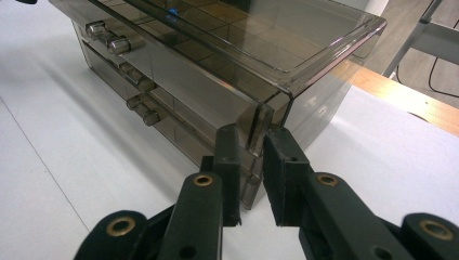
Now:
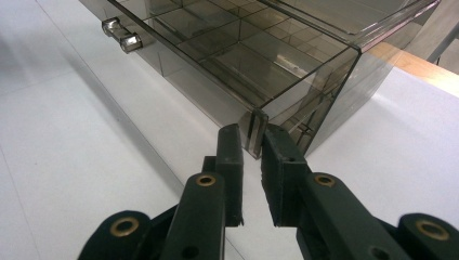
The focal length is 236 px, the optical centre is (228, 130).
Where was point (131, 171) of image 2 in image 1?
[38, 241]
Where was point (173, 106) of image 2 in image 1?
[106, 147]
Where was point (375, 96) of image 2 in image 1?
[334, 120]
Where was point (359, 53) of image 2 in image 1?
[291, 98]
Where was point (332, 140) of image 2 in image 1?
hidden
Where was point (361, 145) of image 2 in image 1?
hidden
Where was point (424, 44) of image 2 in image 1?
[384, 54]
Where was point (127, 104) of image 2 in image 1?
[48, 148]
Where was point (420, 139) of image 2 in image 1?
[381, 166]
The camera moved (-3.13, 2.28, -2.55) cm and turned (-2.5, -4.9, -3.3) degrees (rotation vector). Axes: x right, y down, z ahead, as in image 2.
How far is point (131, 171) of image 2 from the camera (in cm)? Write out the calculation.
In image 1: (38, 241)
Lens distortion: small
Without the rotation = (38, 241) rotated by (2.5, 4.9, 3.3) degrees = (67, 213)
Shift in x = 67 - 131 = -64 px
Pixels from centre = 67 - 228 = -161 px
Depth = (focal length · move right - pixels from centre · move ahead) / shift = (236 · (-3.13) - (-161) · (-2.55)) / (-64) = (-738.68 - 410.55) / (-64) = -1149.23 / (-64) = 18.0 cm
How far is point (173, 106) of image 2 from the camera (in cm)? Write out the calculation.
In image 1: (106, 147)
Lens distortion: small
Without the rotation = (106, 147) rotated by (2.5, 4.9, 3.3) degrees = (130, 130)
Shift in x = 130 - 173 = -43 px
Pixels from centre = 130 - 228 = -98 px
Depth = (focal length · move right - pixels from centre · move ahead) / shift = (236 · (-3.13) - (-98) · (-2.55)) / (-43) = (-738.68 - 249.9) / (-43) = -988.58 / (-43) = 23.0 cm
